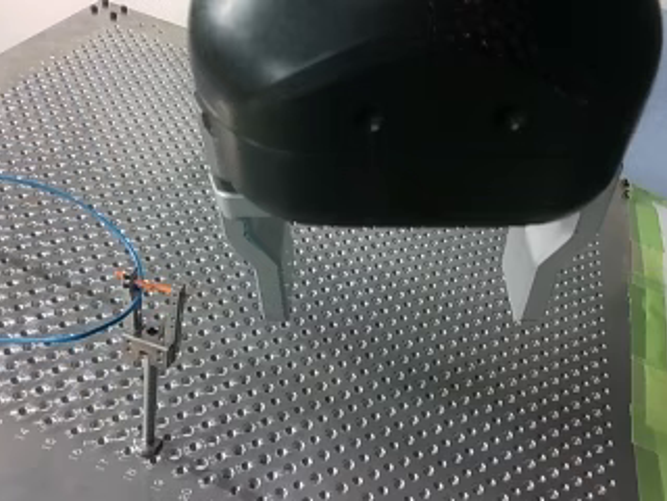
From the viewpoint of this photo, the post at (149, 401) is 0.416 m away.
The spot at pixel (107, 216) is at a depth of 0.623 m.
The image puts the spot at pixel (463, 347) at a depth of 0.593 m.
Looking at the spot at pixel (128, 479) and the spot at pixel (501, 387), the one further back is the spot at pixel (501, 387).
